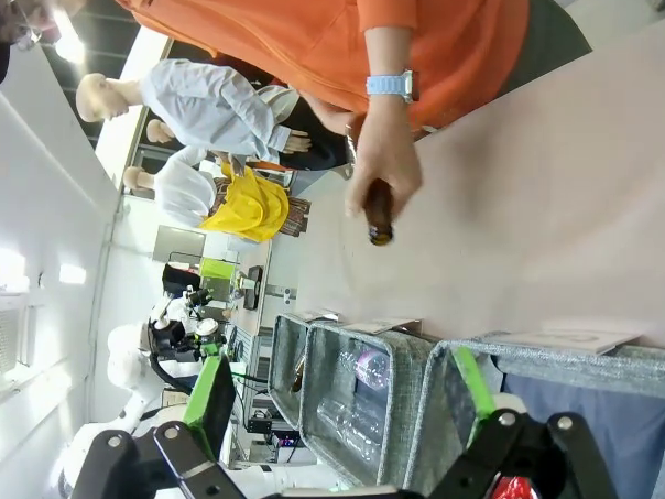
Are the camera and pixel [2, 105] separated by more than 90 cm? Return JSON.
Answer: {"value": true}
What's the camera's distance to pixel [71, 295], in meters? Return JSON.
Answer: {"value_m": 3.537}
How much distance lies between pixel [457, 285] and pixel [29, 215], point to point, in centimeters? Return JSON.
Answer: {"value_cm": 309.4}
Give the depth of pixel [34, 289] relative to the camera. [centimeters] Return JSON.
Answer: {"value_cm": 262.6}
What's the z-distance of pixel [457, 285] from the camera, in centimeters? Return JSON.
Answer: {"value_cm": 51.2}
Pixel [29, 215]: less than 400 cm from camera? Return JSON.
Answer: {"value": true}
